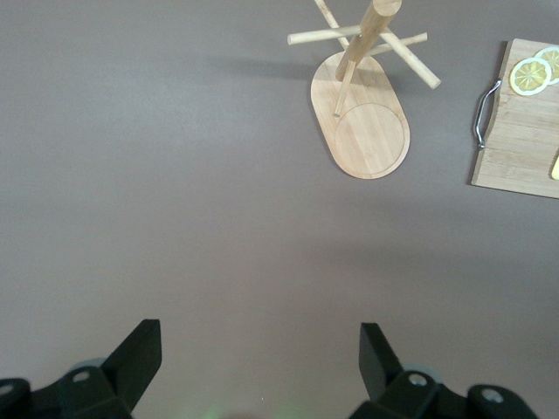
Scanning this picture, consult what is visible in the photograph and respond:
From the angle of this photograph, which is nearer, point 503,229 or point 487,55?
point 487,55

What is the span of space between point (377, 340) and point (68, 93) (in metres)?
0.665

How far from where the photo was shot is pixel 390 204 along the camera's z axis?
1.987 feet

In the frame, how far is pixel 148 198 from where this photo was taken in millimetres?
616

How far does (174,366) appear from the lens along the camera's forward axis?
2.221 ft

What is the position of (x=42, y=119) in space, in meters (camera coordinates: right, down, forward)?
(-0.425, -0.167, 0.595)

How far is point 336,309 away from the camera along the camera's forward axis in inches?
25.38

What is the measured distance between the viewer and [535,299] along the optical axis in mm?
630

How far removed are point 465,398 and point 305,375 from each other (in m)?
0.630

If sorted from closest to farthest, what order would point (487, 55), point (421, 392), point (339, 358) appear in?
point (421, 392) → point (487, 55) → point (339, 358)

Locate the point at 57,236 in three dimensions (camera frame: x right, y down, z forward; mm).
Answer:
(-425, 45, 634)

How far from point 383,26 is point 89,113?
1.692 feet

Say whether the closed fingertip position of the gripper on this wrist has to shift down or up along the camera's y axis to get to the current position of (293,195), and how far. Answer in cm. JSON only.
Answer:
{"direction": "up", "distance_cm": 9.3}

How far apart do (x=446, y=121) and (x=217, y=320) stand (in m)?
0.553

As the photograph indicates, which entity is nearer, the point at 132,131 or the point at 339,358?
the point at 132,131

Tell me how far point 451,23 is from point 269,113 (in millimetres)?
331

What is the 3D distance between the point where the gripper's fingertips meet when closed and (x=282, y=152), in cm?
46.2

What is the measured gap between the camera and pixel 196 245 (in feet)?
2.066

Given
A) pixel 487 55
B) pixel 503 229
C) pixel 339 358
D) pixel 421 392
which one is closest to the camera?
pixel 421 392

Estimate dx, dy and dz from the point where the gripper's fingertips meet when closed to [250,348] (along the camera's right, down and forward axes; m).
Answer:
(-0.053, 0.205, 0.501)

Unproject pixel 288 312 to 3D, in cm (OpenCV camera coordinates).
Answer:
(1.2, 19.1, 64.9)

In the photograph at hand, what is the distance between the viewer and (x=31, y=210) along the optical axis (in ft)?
2.053

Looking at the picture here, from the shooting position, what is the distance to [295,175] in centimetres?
60.1

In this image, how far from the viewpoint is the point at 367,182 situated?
0.600 m

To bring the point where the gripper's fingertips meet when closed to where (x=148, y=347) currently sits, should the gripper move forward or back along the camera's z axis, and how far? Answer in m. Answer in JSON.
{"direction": "back", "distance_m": 0.026}

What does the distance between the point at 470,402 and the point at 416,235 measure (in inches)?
21.70

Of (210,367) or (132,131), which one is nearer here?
(132,131)
